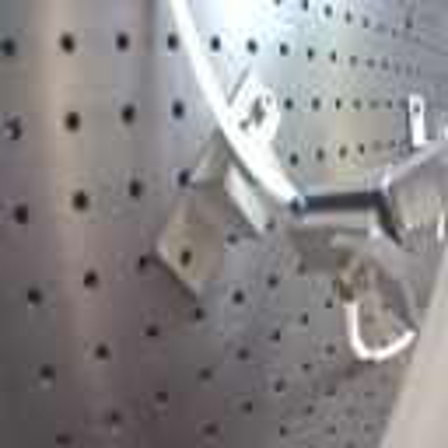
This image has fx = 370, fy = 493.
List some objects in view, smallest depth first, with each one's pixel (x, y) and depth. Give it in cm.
1. metal pegboard: [106, 120], 15.1 cm
2. metal bracket: [218, 204], 16.9 cm
3. metal bracket: [418, 113], 32.1 cm

